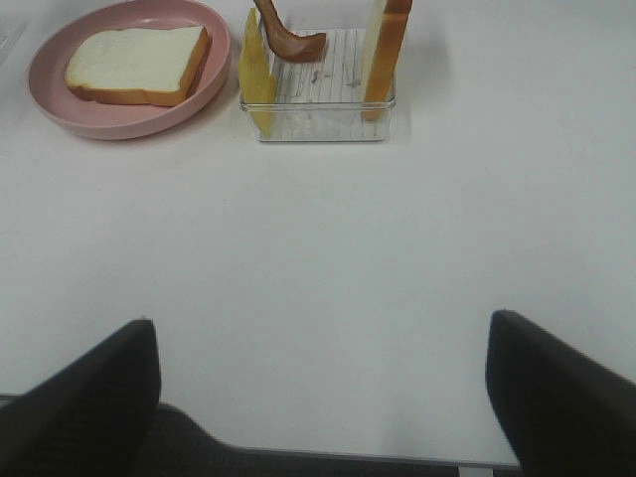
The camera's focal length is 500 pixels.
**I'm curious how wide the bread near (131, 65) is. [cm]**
About 12.8 centimeters across.

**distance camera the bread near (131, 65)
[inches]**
The depth is 19.3 inches.

